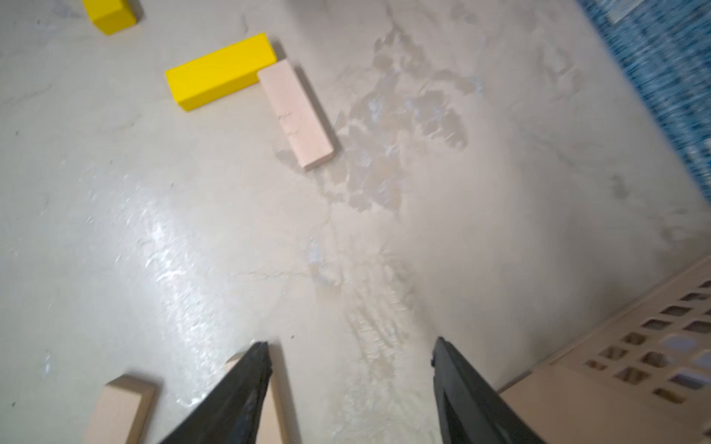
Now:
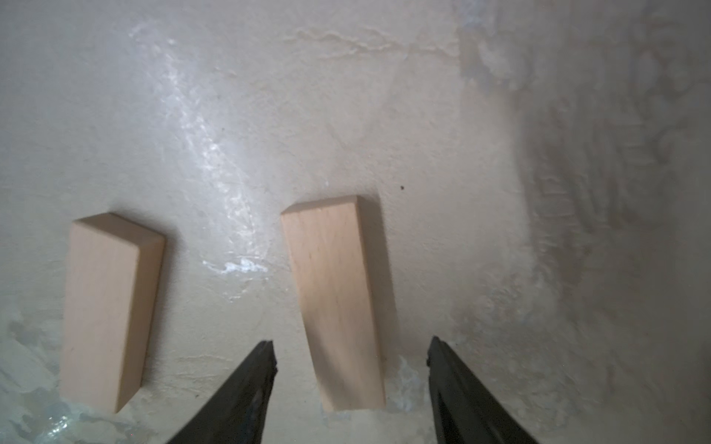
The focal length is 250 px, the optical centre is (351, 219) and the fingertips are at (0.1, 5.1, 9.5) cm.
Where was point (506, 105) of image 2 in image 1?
[335, 292]
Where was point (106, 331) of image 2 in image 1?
out of view
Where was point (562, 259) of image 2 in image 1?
[382, 365]
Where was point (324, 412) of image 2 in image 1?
out of view
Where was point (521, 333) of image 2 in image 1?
[373, 417]
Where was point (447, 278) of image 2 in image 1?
[324, 386]
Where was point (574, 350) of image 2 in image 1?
[406, 423]
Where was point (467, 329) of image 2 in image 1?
[342, 420]
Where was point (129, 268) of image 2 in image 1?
[132, 411]
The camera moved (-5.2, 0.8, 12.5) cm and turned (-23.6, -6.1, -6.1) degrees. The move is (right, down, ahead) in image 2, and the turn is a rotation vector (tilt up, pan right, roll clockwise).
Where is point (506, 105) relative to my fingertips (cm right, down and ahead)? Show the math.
Match in image 1: (335, 292)
Lens distortion: small
With the camera's turn undone = (335, 292) rotated by (23.6, 6.1, 6.1) degrees = (360, 186)
Shift in x = 360 - 506 = -146 px
Pixels from centre = 360 - 351 = 9 px
Depth = (focal length * move right - pixels from centre * move ahead) / shift = (250 * (-5.2) - 9 * 12.5) / (-146) = (-1300 - 112.5) / (-146) = -1412.5 / (-146) = 9.7 cm
Right of the camera ~ 6.0 cm
Down from the camera ~ -4.1 cm
From the fingertips = (right, down, depth) - fingertips = (6.0, -4.1, 9.7) - (0.1, 5.1, 9.5) = (5.9, -9.2, 0.2) cm
Between the fingers? no
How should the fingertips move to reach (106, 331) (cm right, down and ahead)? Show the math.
Match in image 1: out of view, so can't triangulate
Depth ~ 11.4 cm
Right of the camera ~ -11.3 cm
Down from the camera ~ 4.8 cm
From the fingertips = (right, down, depth) - fingertips = (-11.3, 4.8, 11.4) - (0.1, 5.1, 9.5) = (-11.4, -0.3, 1.9) cm
Between the fingers? no
